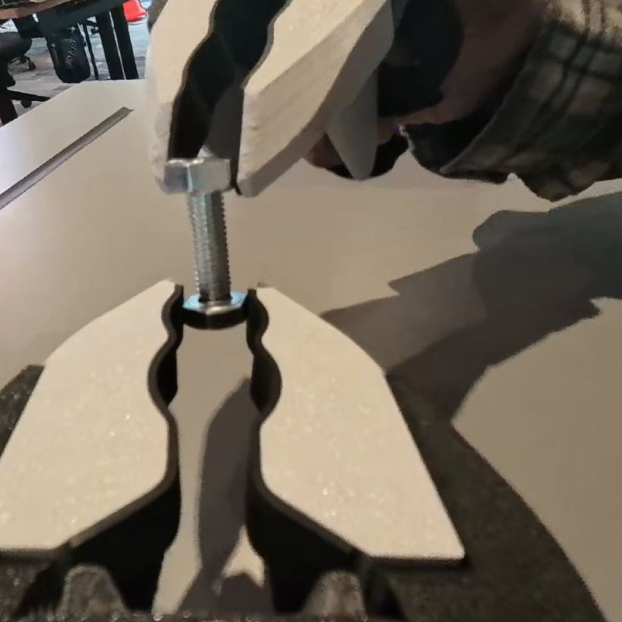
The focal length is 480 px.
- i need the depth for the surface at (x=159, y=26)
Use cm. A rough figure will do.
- 14cm
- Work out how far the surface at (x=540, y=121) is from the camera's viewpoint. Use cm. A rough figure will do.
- 24cm
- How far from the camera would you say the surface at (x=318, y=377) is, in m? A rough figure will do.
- 0.10m
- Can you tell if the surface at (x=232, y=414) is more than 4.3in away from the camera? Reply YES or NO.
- YES
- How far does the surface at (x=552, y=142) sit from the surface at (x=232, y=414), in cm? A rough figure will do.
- 20cm
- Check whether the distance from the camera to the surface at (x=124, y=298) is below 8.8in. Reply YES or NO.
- NO
